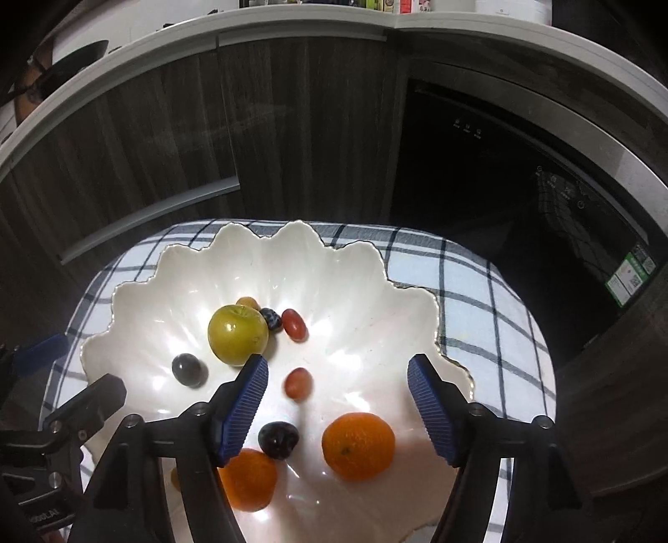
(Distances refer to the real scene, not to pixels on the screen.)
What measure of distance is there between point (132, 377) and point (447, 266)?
1.094 feet

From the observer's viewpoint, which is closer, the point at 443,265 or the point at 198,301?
the point at 198,301

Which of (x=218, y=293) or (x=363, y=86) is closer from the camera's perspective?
(x=218, y=293)

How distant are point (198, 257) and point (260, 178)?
414 millimetres

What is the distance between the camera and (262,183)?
55.8 centimetres

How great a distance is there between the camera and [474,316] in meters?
0.227

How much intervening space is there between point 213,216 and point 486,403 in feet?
2.091

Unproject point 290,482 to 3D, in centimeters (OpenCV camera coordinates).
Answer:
(-3.3, 13.5, 14.0)

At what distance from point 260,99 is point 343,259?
0.441 meters

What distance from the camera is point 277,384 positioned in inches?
7.46

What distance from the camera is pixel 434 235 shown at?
12.17 inches

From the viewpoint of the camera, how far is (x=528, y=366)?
0.190 m

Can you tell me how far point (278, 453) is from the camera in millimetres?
137

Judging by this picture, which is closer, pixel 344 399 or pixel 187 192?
pixel 344 399

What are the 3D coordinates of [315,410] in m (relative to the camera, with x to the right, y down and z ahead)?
(-0.017, 0.092, 0.177)

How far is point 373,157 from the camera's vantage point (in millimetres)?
612

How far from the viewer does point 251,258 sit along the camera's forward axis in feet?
0.711

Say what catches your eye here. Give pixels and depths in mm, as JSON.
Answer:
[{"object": "green apple", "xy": [236, 334], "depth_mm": 167}, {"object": "white scalloped bowl", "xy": [375, 334], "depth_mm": 191}, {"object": "checked cloth", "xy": [479, 292], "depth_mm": 244}]
